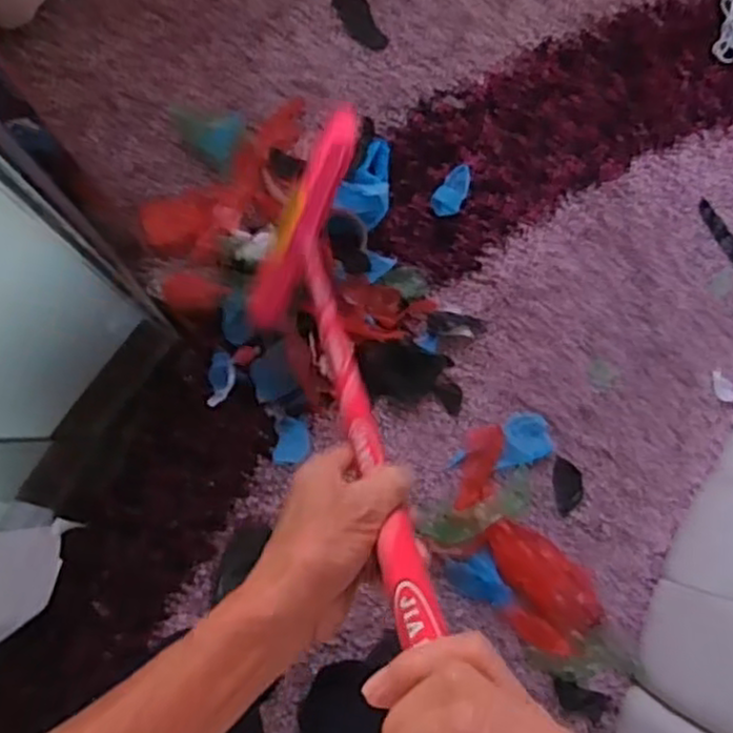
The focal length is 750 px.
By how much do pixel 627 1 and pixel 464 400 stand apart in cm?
76.2

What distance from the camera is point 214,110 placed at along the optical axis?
121.8cm

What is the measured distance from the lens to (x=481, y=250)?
1257 millimetres

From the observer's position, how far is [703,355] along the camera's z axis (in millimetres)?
1295

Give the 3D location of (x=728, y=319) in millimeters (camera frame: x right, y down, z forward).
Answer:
(641, -83, 1302)

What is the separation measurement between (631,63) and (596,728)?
3.716 ft

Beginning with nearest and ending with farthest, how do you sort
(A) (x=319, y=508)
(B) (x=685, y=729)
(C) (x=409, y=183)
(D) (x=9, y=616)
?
(A) (x=319, y=508) → (D) (x=9, y=616) → (B) (x=685, y=729) → (C) (x=409, y=183)

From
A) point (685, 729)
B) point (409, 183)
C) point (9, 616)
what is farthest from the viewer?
point (409, 183)

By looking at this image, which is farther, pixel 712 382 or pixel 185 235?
pixel 712 382

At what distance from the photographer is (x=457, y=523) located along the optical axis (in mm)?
1187

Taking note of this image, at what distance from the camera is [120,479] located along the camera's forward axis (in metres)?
1.14

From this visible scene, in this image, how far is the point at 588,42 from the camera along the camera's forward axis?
129.9cm

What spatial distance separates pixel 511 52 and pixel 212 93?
50.8cm

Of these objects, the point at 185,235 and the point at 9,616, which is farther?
the point at 185,235

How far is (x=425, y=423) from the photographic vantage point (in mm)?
1221

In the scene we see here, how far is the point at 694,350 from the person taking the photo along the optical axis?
1.29 metres

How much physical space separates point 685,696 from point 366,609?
0.49m

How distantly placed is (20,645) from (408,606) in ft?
2.97

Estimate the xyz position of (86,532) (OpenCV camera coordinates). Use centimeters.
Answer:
(-41.6, 24.8, 112.2)

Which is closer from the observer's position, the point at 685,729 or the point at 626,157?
the point at 685,729

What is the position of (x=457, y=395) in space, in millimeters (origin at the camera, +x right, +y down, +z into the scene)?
(151, 49, 1215)

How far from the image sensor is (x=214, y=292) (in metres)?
1.14

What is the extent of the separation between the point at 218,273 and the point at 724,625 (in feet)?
3.00
